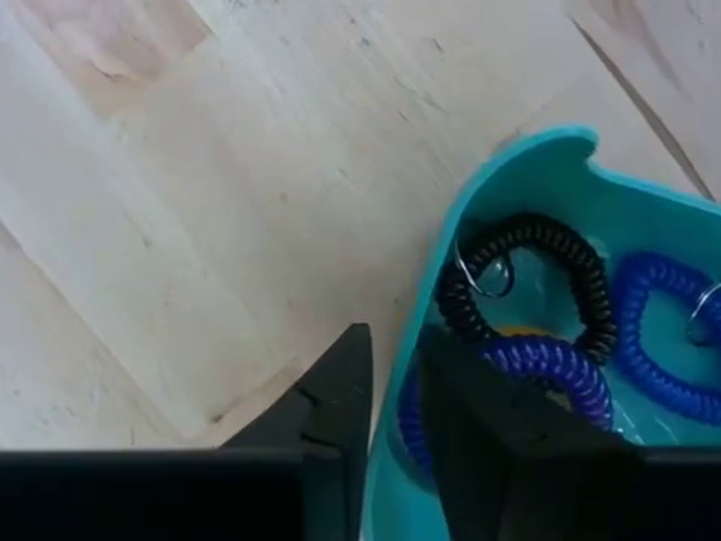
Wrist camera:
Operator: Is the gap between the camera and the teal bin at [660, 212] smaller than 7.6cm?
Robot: no
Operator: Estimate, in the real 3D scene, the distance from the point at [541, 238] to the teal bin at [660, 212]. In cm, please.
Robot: 3.3cm
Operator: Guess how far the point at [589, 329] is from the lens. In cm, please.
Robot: 13.4cm
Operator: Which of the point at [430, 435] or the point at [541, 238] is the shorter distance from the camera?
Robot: the point at [430, 435]
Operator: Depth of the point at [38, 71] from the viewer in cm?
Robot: 14.8cm
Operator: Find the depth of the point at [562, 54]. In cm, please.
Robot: 15.0cm
